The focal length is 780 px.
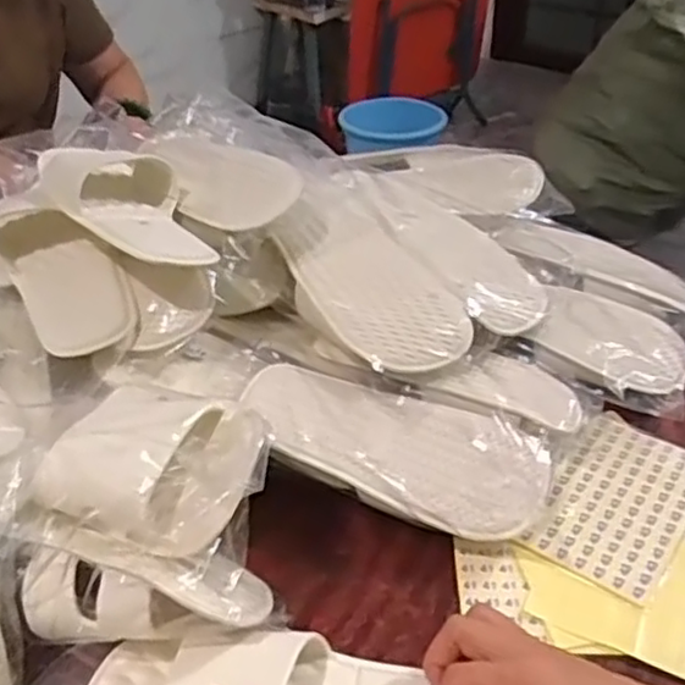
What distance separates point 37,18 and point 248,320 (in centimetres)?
65.0

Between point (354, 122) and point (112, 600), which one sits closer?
point (112, 600)

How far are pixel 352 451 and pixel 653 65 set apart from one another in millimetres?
1868

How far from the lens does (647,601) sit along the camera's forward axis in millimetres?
549

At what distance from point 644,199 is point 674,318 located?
62.45 inches

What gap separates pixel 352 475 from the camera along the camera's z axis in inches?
22.67

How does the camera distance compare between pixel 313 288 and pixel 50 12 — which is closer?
pixel 313 288

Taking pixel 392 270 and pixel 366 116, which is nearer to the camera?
pixel 392 270

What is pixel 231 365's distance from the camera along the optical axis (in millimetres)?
654

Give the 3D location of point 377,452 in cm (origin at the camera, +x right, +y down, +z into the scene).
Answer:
(2.7, 8.3, 59.0)

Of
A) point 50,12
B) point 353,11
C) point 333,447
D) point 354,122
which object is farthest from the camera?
point 353,11

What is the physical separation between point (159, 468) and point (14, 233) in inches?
13.20

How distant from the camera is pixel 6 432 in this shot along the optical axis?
53.8 centimetres

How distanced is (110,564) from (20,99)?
0.830m

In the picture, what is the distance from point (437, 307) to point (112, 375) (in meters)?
0.273

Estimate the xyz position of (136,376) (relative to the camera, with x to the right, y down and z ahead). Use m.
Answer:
(-0.167, 0.028, 0.628)

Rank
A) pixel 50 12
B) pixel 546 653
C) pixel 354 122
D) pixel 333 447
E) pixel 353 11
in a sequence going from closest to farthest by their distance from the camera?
pixel 546 653, pixel 333 447, pixel 50 12, pixel 354 122, pixel 353 11

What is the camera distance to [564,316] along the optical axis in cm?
72.3

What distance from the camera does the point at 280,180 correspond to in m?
0.690

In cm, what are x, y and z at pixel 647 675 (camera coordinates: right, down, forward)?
(19.6, 21.4, 51.1)

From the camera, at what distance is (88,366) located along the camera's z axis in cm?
62.5

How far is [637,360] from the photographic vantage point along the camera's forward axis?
0.704 meters

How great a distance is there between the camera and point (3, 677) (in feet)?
1.499
